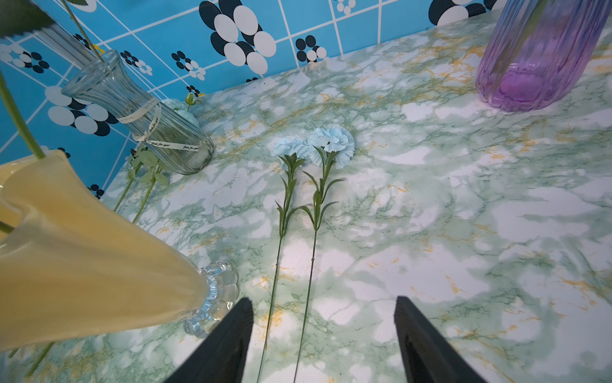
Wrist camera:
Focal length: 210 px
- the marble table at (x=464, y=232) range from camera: 245 millimetres.
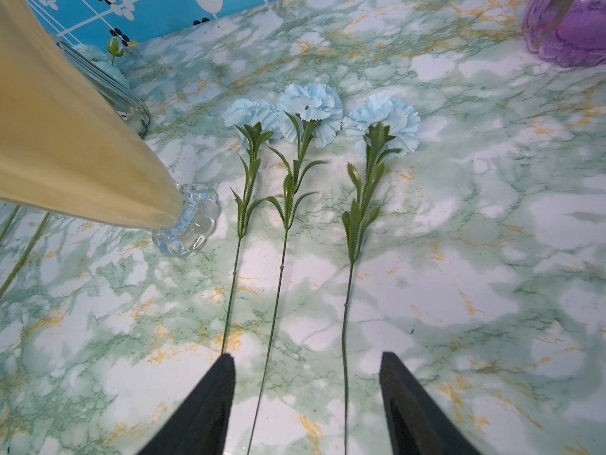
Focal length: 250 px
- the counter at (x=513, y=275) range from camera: 200 millimetres.
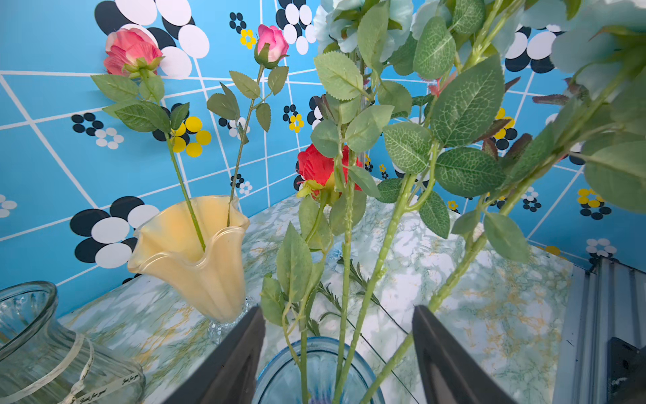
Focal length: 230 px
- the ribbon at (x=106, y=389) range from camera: 286 millimetres.
